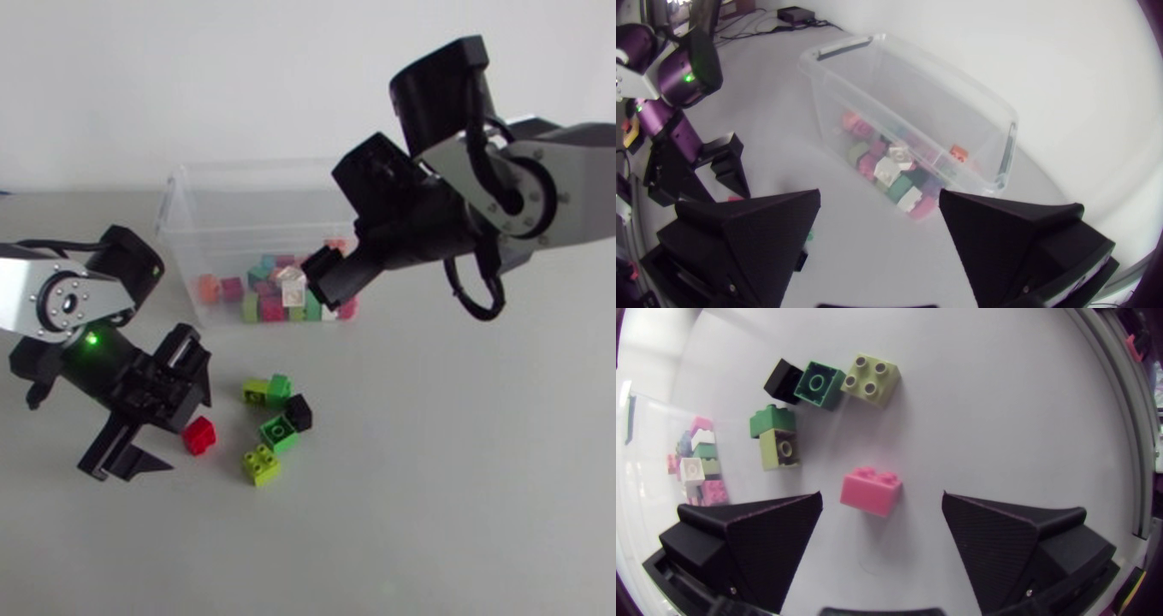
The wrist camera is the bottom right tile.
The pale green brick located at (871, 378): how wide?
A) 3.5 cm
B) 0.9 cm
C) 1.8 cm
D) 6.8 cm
A) 3.5 cm
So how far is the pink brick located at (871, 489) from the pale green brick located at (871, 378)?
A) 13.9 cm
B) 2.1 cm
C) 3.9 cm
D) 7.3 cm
D) 7.3 cm
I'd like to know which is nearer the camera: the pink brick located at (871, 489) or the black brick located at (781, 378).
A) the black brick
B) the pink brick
B) the pink brick
